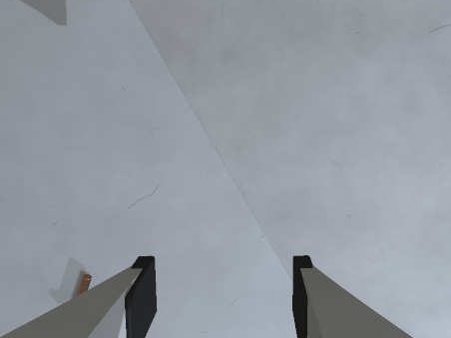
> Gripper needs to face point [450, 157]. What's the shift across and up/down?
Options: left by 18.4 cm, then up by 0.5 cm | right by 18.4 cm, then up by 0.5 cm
right by 18.4 cm, then up by 0.5 cm
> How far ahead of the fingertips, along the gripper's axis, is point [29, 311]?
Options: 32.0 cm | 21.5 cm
21.5 cm
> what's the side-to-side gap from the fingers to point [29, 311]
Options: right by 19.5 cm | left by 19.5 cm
left by 19.5 cm
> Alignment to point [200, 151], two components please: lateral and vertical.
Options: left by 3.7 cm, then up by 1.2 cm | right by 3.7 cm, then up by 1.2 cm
left by 3.7 cm, then up by 1.2 cm
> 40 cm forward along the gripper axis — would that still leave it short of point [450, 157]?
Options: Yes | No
No
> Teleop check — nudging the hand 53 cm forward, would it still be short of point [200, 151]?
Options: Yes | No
No
